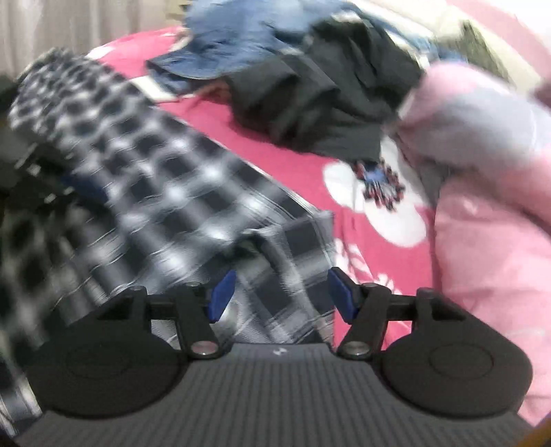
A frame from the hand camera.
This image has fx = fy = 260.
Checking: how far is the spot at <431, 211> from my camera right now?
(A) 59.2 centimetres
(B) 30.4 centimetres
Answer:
(B)
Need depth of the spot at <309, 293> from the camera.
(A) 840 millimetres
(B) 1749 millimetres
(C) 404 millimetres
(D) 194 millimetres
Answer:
(D)
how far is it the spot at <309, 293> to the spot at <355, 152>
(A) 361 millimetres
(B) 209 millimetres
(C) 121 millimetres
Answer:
(B)
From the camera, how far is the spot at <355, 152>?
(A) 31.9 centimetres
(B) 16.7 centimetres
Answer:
(A)
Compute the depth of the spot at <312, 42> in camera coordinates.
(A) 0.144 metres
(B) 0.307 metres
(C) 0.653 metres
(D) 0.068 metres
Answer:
(B)
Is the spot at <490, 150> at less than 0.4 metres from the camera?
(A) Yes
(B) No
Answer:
(A)
